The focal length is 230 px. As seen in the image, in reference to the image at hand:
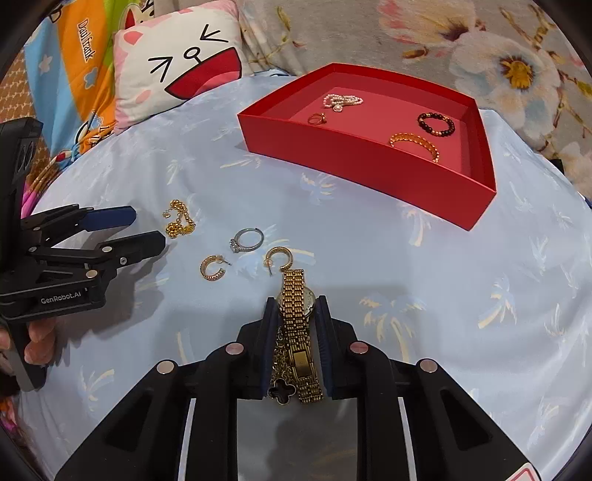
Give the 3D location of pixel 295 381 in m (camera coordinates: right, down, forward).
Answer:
(-0.001, 0.067, 0.101)

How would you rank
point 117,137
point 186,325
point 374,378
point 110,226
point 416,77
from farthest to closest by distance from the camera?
point 117,137 → point 416,77 → point 110,226 → point 186,325 → point 374,378

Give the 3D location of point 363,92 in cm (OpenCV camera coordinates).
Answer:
(11.0, -26.1, 30.7)

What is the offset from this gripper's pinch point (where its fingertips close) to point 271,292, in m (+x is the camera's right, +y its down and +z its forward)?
(-0.017, -0.010, 0.007)

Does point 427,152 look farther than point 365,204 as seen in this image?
Yes

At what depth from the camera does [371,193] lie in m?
0.185

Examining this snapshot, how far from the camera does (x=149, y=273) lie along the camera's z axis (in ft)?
0.480

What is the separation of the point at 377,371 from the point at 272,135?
0.205 metres

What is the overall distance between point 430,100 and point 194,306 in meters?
0.404

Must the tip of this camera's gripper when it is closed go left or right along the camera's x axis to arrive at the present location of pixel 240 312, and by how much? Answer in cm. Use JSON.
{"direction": "left", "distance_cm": 3.5}

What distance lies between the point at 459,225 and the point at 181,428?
0.717ft

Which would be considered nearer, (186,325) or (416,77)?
(186,325)

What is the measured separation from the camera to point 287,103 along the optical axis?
25.1cm

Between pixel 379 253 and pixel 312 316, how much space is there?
0.065 metres

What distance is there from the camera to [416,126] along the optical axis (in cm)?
24.2

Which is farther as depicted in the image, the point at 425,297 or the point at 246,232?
the point at 246,232

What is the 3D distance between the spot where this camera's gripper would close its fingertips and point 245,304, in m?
0.032

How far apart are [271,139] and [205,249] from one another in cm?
12.3

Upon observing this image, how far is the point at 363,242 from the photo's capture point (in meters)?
0.155

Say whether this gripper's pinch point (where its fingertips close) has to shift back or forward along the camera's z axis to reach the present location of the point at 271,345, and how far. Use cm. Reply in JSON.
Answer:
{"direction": "back", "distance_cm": 4.5}

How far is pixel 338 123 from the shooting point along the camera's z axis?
254 millimetres

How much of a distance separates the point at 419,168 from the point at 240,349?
6.30 inches

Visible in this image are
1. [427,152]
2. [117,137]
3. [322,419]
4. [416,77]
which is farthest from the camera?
[117,137]

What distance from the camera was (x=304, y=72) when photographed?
17.03 inches

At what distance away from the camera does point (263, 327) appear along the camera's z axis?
3.65 inches

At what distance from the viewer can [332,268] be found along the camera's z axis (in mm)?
144

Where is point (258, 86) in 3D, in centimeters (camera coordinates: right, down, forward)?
(-7.3, -30.6, 34.7)
